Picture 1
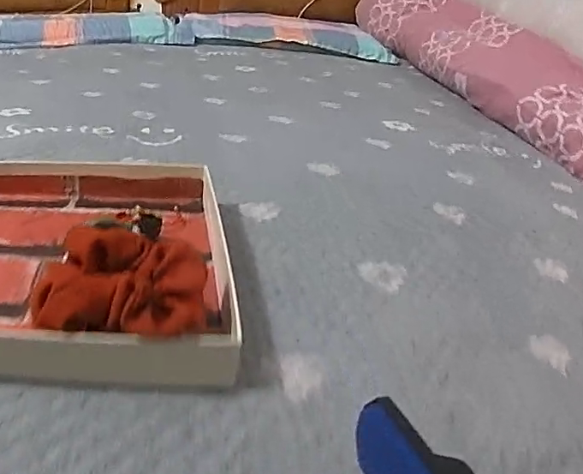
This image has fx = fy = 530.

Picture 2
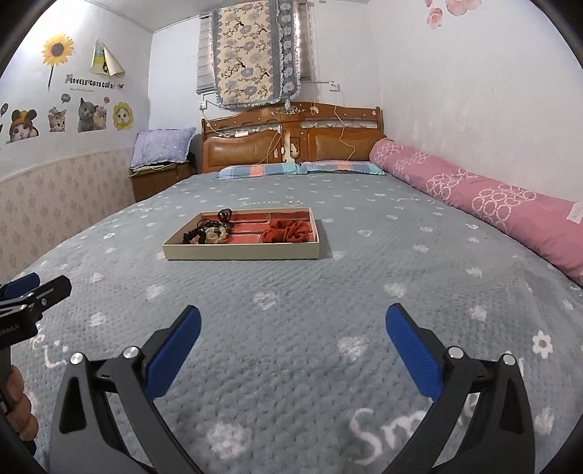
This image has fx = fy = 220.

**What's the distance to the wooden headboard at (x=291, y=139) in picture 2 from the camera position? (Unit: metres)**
1.93

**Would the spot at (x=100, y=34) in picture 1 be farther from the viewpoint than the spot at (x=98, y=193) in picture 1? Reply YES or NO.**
YES

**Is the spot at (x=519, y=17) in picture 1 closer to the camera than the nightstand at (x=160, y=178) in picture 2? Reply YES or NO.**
YES

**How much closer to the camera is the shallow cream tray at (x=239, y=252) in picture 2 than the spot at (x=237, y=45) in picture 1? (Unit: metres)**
1.01

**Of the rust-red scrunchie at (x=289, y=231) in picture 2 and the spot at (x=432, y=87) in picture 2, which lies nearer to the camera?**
rust-red scrunchie at (x=289, y=231) in picture 2

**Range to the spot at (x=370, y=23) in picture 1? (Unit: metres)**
1.64

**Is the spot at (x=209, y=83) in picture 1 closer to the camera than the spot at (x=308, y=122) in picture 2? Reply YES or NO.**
YES

